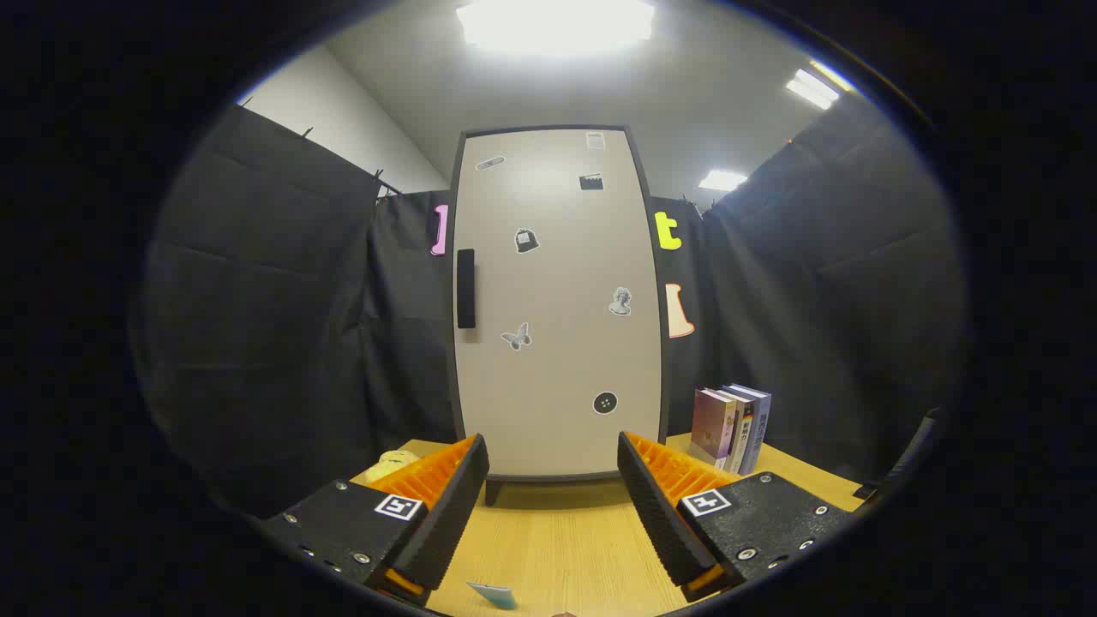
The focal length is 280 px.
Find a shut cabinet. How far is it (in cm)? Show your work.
Pixel: (557, 300)
Edges: (447, 320), (667, 304)
Size in the image = √((667 − 447)² + (320 − 304)²) = 221 px
Actual size ≈ 36.0 cm
Depth = focal length × actual size ÷ size in the image = 280 × 36.0 ÷ 221 = 45.6 cm
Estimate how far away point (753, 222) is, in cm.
87.2
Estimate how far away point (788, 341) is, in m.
0.730
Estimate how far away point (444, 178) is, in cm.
298.6
